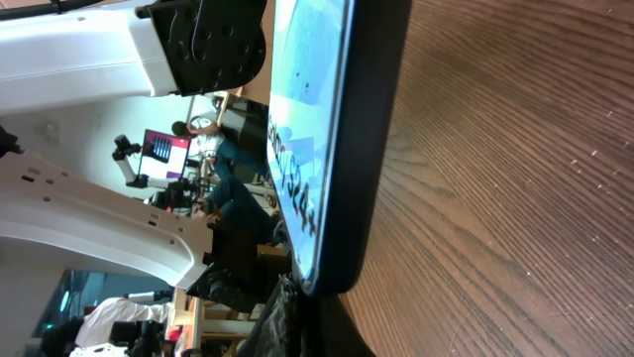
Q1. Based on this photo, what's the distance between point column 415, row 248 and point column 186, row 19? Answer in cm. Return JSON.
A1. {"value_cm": 25.7}

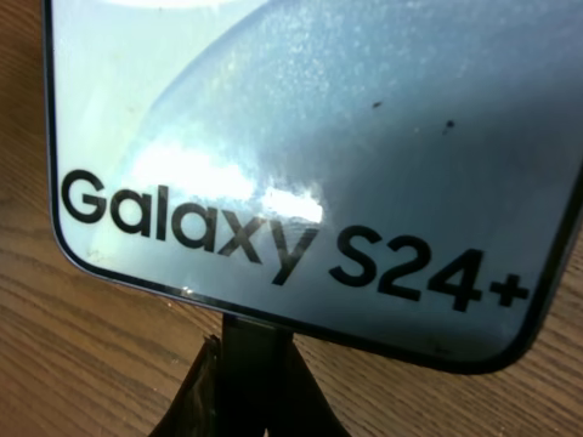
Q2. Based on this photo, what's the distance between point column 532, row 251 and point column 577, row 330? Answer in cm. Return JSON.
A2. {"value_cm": 12.2}

